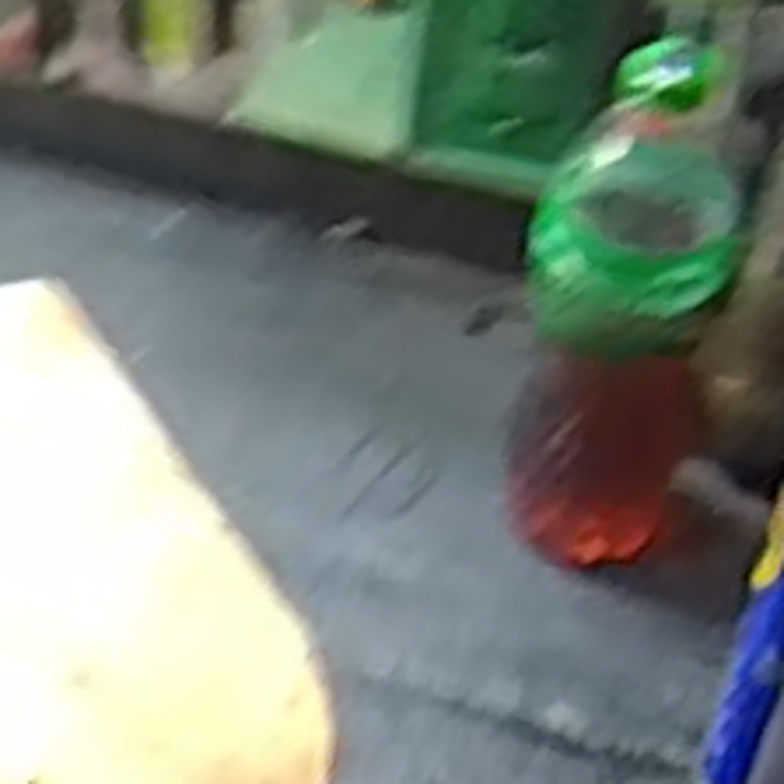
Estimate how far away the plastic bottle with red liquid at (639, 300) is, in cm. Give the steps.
Edges: (694, 38), (549, 562)
True size ≈ 24.2 cm
Size in the image = √((694 - 549)² + (562 - 38)²) = 544 px
Focal length ≈ 2010 px
Depth = focal length · true size / size in the image = 2010 · 24.2 / 544 = 89.4 cm
